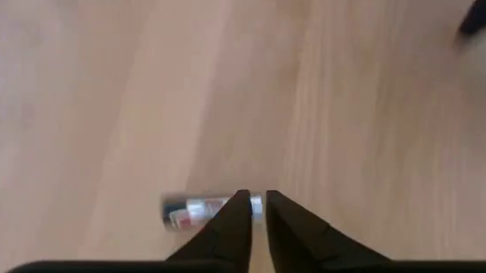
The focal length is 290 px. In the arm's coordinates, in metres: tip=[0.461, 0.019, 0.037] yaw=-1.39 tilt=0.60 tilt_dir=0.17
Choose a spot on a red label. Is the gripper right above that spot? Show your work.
Red label: pixel (203, 209)
Where the gripper would land: (254, 211)
Offset right in the image ≈ -0.027 m
Offset up in the image ≈ 0.000 m
Image right, in the arm's axes = (cos(yaw), sin(yaw)) = (cos(-1.39), sin(-1.39)) = (0.180, -0.984)
Image up, in the arm's axes = (-sin(yaw), cos(yaw)) = (0.984, 0.180)
Move = offset right · image right + offset up · image up = -0.027 · (0.180, -0.984) + 0.000 · (0.984, 0.180) = (-0.005, 0.027) m
Target = tip + move = (0.461, 0.019) + (-0.005, 0.027) = (0.456, 0.046) m
Length of the move = √((-0.005)² + 0.027²) = 0.027 m
Lined up (within 0.02 m)? 0.027 ≥ 0.02, so no
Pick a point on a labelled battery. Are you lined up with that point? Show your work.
Labelled battery: pixel (180, 211)
Where the gripper would land: (254, 211)
Offset right in the image ≈ -0.040 m
Offset up in the image ≈ -0.001 m
Image right, in the arm's axes = (cos(yaw), sin(yaw)) = (cos(-1.39), sin(-1.39)) = (0.180, -0.984)
Image up, in the arm's axes = (-sin(yaw), cos(yaw)) = (0.984, 0.180)
Move = offset right · image right + offset up · image up = -0.040 · (0.180, -0.984) + (-0.001) · (0.984, 0.180) = (-0.008, 0.039) m
Target = tip + move = (0.461, 0.019) + (-0.008, 0.039) = (0.453, 0.058) m
Length of the move = √((-0.008)² + 0.039²) = 0.040 m
Lined up (within 0.02 m)? 0.040 ≥ 0.02, so no
